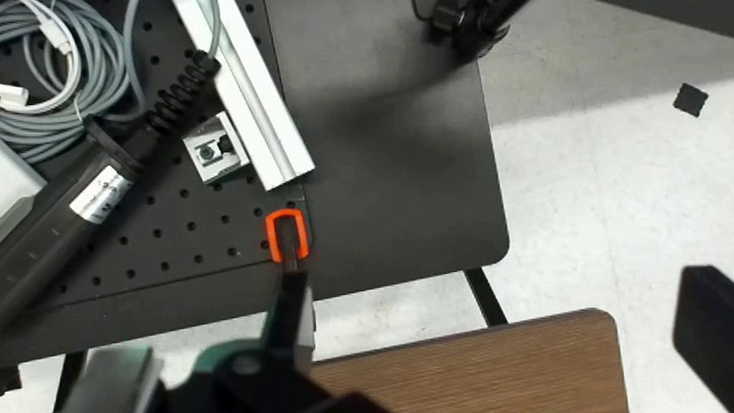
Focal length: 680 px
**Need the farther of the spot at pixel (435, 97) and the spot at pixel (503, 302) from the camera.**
the spot at pixel (503, 302)

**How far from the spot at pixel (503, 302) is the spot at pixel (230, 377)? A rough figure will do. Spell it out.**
one hundred twenty-six centimetres

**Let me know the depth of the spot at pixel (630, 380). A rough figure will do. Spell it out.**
one hundred thirty-five centimetres

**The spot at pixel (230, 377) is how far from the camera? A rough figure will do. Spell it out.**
eleven centimetres

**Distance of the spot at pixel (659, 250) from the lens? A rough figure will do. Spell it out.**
one hundred thirty-five centimetres

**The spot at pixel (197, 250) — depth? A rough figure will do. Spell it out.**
fifty-two centimetres

